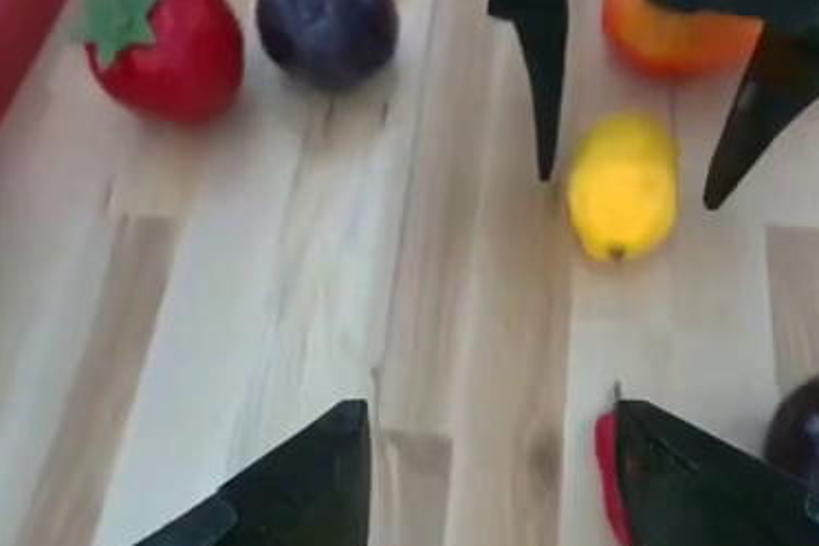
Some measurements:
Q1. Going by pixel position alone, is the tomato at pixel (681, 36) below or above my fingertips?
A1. above

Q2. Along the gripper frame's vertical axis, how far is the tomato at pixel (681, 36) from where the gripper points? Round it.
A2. 6 centimeters up

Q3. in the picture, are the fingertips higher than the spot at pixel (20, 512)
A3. yes

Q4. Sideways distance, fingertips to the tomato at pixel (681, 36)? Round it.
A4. 10 centimeters right

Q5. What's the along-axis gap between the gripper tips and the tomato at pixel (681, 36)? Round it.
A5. about 24 centimeters

